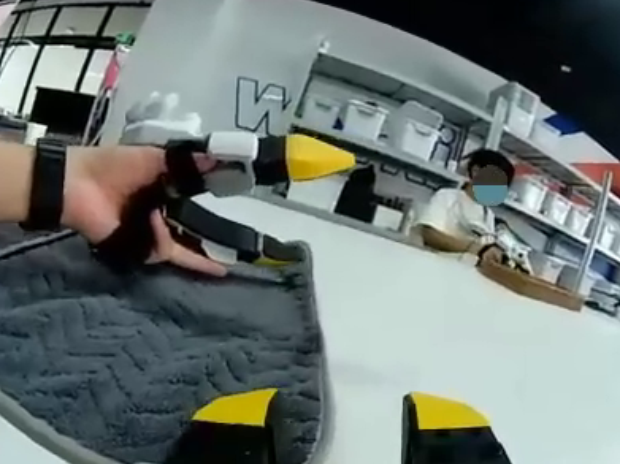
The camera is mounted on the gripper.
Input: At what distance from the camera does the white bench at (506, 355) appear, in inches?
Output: Estimated at 11.7 inches.
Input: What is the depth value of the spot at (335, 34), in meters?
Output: Around 2.705 meters.
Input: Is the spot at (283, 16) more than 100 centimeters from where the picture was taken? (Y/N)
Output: Y
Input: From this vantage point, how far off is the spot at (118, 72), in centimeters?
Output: About 233.3 centimeters.
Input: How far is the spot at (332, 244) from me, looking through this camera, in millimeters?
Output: Around 698 millimeters.
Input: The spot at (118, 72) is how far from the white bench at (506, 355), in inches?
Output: About 125.4 inches, straight-line.
